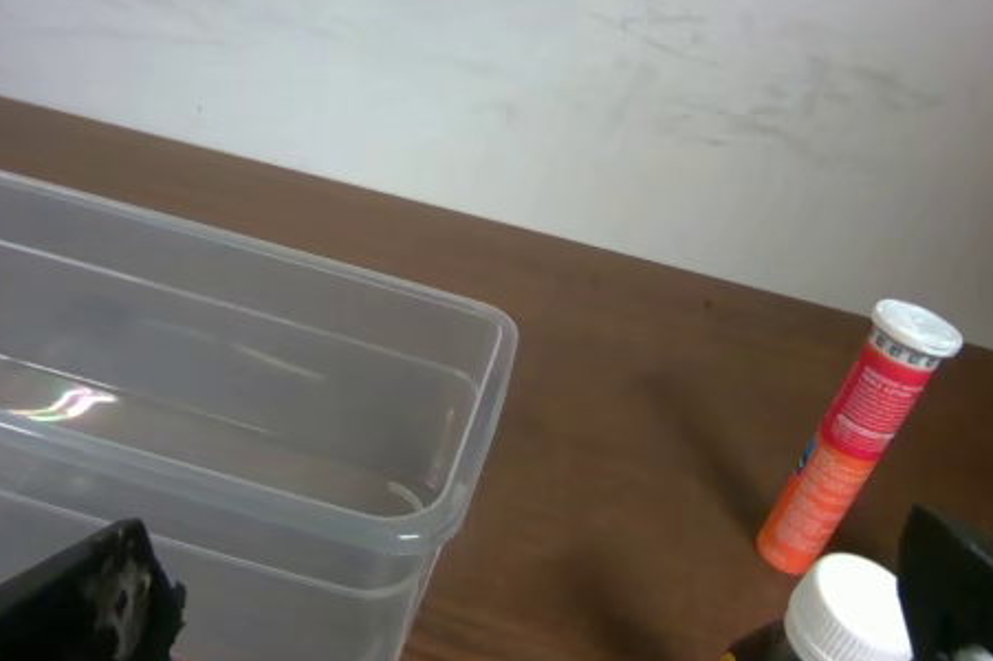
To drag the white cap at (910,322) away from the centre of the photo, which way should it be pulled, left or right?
right

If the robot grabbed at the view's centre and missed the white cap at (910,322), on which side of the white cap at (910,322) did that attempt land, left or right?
left

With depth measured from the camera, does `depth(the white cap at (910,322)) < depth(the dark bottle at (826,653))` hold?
no

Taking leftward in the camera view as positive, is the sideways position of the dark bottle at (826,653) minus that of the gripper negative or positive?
negative

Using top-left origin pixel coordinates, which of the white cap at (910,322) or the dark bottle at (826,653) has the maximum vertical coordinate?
the dark bottle

